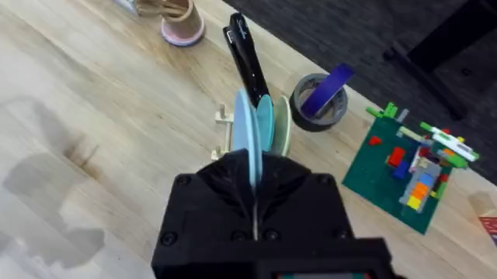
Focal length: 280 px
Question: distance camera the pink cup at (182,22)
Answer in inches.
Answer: 19.0

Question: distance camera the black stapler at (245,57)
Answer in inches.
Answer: 18.9

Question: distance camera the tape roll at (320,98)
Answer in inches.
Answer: 16.0

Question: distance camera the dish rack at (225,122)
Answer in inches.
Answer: 19.4

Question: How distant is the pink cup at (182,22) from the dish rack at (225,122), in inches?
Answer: 7.3

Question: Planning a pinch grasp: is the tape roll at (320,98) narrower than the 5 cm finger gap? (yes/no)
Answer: yes

